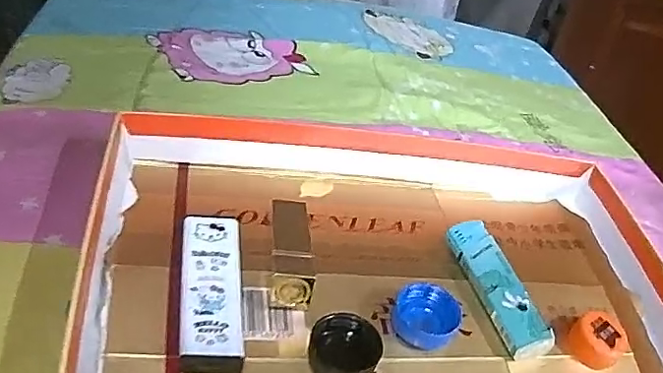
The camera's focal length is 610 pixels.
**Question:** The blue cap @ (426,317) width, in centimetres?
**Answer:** Looks like 3.4 cm.

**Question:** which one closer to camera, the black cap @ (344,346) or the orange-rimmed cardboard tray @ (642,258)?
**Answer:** The black cap sits closer.

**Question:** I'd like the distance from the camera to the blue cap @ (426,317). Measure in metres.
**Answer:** I'd estimate 0.266 m.

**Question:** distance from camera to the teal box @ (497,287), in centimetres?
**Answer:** 28.5 cm from the camera.

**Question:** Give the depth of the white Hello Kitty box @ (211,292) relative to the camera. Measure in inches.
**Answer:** About 9.7 in.

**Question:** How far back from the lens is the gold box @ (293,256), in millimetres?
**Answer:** 259 mm, roughly.

